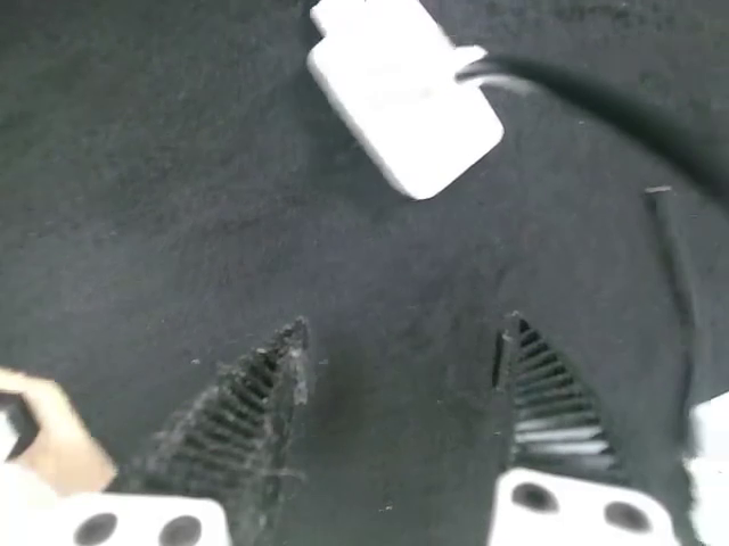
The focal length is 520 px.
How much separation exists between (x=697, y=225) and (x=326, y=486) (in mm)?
169

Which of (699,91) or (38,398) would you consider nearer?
(38,398)

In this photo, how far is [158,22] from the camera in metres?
0.129

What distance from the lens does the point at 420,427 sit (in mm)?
187

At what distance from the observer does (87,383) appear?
0.488 ft

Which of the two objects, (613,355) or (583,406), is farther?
(613,355)

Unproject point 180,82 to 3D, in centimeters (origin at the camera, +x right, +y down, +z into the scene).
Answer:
(-4.6, -4.7, 13.4)

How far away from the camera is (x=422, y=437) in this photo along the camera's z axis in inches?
7.41

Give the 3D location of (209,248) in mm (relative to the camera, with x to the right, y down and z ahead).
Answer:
(-43, -5, 148)

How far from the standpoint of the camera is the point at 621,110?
0.569 feet

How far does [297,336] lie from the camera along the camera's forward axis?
0.400 feet

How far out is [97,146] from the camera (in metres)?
0.133

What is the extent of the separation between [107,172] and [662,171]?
0.593 ft

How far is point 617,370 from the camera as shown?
0.207 metres

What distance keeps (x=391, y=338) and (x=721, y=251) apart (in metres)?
0.140

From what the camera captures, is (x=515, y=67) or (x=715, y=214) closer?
(x=515, y=67)

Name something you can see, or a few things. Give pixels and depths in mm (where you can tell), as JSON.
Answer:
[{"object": "white rectangular plastic plug block", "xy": [404, 96], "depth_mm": 148}, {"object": "black cable", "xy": [581, 96]}]

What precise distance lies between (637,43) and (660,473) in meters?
0.186
